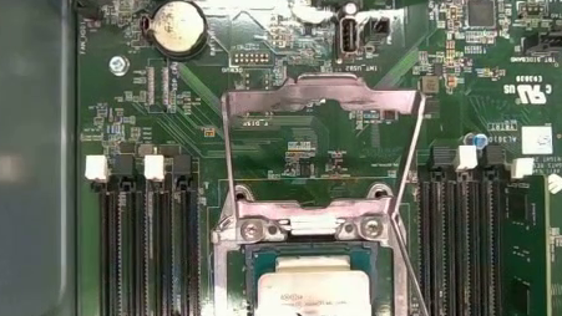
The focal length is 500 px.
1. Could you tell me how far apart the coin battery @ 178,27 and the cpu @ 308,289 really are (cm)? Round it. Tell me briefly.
Somewhere around 11 centimeters.
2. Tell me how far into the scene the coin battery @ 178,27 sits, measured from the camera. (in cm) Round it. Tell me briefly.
That's 19 centimeters.
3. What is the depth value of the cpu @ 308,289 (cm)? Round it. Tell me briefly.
19 centimeters.
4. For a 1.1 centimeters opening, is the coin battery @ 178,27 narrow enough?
No.
